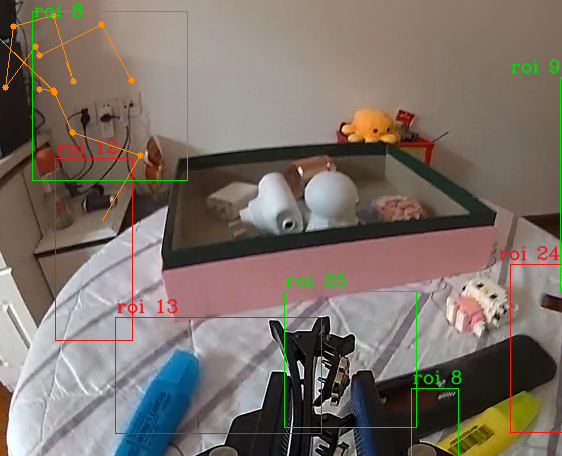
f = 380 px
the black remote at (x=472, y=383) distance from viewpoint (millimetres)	188
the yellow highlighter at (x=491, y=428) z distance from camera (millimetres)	155
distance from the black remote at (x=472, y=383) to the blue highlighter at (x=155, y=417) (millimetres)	186
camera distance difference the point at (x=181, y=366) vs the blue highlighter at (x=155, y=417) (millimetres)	32
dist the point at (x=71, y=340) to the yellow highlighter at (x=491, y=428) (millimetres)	291
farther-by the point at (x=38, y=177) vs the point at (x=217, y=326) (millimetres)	748
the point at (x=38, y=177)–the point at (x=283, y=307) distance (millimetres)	1092
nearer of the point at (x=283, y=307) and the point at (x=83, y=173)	point at (x=283, y=307)
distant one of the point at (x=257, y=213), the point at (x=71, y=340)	point at (x=257, y=213)
